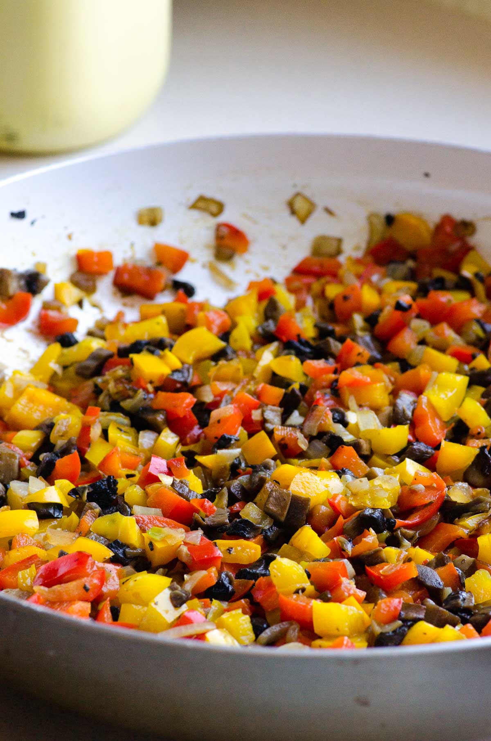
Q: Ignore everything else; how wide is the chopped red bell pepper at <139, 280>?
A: 1.0 cm.
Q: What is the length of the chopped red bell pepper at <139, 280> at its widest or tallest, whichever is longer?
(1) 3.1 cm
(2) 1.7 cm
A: 2
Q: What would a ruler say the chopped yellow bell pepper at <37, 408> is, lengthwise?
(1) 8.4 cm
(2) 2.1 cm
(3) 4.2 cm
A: 2
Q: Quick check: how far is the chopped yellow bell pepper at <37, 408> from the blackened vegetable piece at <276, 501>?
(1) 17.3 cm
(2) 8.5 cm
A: 2
